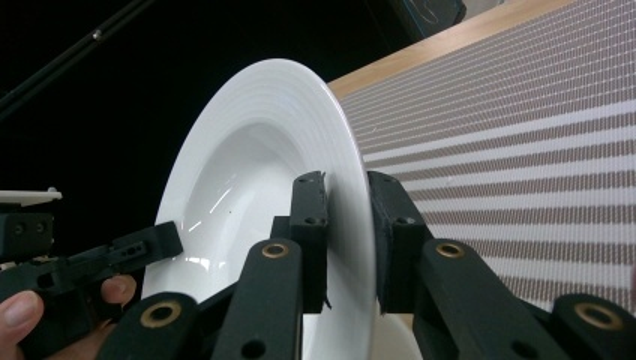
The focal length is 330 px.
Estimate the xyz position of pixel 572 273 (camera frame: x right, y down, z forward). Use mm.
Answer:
(127, 47, 161)

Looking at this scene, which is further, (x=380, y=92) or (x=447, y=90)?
(x=380, y=92)

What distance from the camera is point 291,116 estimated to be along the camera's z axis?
138 millimetres

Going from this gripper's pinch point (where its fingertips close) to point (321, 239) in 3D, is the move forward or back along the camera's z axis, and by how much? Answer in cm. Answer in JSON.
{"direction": "back", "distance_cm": 3.8}

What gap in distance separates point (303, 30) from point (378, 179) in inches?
58.39

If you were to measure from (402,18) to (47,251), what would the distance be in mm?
1472

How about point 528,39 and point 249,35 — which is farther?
point 249,35

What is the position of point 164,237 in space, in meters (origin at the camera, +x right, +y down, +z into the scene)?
(-0.103, 0.039, 0.218)

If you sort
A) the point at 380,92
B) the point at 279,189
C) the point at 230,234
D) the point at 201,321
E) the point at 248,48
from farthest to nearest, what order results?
the point at 248,48
the point at 380,92
the point at 230,234
the point at 279,189
the point at 201,321

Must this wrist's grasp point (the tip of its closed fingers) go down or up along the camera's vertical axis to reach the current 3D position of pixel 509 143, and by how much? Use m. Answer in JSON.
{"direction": "up", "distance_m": 0.033}

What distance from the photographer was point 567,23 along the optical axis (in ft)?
0.929

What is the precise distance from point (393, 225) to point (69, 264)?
0.209m

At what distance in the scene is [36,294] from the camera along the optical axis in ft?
0.598

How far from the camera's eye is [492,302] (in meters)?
0.054

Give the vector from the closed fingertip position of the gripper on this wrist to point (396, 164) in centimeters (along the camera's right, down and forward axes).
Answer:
(6.7, -2.1, 19.9)

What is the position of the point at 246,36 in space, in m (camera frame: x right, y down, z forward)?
(-0.286, -0.579, 1.316)

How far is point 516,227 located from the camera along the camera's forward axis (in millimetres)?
194

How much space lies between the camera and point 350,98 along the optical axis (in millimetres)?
492

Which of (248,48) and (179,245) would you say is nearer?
(179,245)

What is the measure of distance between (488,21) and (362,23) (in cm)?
112.9

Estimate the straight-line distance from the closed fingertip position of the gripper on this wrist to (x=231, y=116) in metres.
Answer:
0.103

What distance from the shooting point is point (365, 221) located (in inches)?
3.28

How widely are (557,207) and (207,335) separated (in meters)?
0.202

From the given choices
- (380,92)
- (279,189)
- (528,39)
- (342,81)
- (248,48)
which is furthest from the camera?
(248,48)

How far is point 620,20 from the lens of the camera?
24.6 centimetres

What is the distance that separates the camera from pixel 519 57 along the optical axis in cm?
29.4

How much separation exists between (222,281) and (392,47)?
4.783 feet
